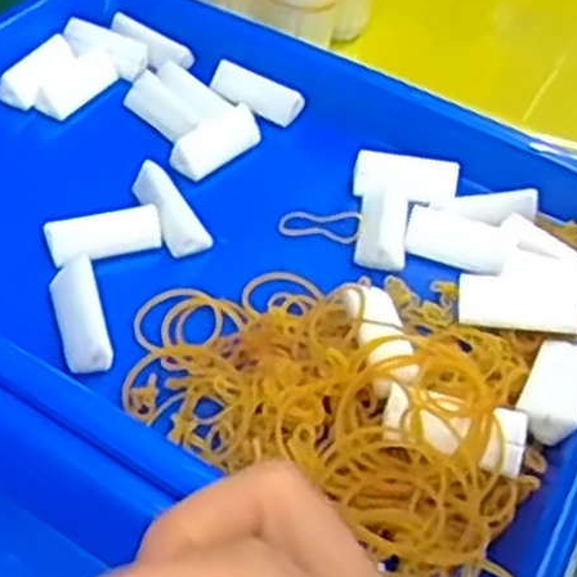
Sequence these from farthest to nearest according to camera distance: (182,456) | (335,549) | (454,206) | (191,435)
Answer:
(454,206), (191,435), (182,456), (335,549)

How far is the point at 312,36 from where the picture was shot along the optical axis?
0.549 meters

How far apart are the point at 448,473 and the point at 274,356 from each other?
0.078 metres

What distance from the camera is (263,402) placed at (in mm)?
343

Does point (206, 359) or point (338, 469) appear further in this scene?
point (206, 359)

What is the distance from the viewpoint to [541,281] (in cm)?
39.4

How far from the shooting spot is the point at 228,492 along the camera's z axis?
21.7 cm

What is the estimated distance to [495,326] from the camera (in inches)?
15.07

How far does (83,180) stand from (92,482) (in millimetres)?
189

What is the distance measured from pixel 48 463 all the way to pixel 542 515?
161 mm

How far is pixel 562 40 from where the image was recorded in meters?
0.697

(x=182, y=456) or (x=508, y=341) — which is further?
(x=508, y=341)

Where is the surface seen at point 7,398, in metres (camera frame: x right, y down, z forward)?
(-0.092, 0.036, 0.317)

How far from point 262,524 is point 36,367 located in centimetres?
13.5

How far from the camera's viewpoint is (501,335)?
0.383 metres

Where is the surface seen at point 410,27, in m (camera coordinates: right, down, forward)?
(0.091, -0.195, 0.728)

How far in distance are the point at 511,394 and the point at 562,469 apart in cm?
3.2

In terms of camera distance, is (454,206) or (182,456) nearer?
(182,456)

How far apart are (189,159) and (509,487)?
193 mm

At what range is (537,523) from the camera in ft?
1.097

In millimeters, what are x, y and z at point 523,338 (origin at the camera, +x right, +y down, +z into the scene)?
(89, 18, 384)

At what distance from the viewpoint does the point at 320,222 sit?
1.389 ft

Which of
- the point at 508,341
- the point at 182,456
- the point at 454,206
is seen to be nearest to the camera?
the point at 182,456
